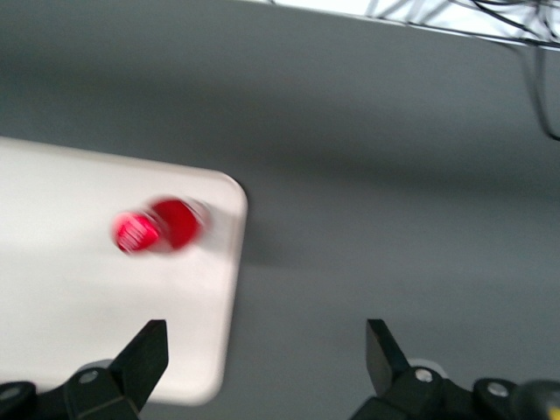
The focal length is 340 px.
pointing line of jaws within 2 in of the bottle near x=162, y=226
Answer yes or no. No
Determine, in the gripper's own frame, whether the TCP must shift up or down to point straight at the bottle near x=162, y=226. up
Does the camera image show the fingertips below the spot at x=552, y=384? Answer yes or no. No
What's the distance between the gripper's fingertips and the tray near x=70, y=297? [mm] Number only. 323
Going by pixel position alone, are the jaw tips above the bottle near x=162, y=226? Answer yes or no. No
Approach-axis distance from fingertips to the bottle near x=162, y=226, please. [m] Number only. 0.086
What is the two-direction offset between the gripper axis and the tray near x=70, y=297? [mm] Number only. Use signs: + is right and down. [-232, 73]
